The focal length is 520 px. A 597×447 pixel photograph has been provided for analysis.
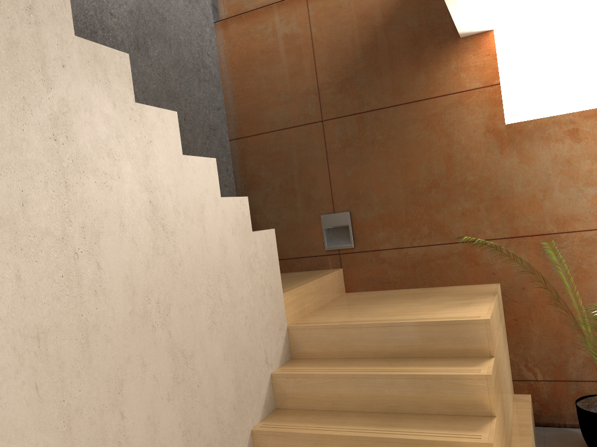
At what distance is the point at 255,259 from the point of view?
260 centimetres

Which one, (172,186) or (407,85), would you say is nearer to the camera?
(172,186)

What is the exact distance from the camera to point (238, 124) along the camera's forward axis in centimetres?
402

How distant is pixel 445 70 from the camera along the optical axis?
3.37m

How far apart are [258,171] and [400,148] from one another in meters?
1.11

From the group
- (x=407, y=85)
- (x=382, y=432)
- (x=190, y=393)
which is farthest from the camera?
(x=407, y=85)

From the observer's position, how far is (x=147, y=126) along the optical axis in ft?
6.42

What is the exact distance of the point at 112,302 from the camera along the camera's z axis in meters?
1.69

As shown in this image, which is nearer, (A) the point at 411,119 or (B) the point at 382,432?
(B) the point at 382,432

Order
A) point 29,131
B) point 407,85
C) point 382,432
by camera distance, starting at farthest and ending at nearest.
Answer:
1. point 407,85
2. point 382,432
3. point 29,131

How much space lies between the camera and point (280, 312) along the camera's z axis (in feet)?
9.12

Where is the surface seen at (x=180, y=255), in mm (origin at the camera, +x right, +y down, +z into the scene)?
(-468, 128, 2048)

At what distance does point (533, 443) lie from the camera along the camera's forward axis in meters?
2.84

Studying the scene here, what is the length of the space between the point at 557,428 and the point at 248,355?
2.12 m

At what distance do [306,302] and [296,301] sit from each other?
0.15 meters

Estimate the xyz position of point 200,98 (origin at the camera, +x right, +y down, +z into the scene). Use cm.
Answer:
(-71, -91, 376)

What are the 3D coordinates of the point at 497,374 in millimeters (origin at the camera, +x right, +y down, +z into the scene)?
(925, 705, 2410)

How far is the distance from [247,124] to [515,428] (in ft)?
8.93

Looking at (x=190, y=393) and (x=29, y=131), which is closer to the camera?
(x=29, y=131)

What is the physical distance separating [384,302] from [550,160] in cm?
133

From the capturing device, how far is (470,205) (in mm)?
3363

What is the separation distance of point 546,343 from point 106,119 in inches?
113

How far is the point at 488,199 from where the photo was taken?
3.32 m
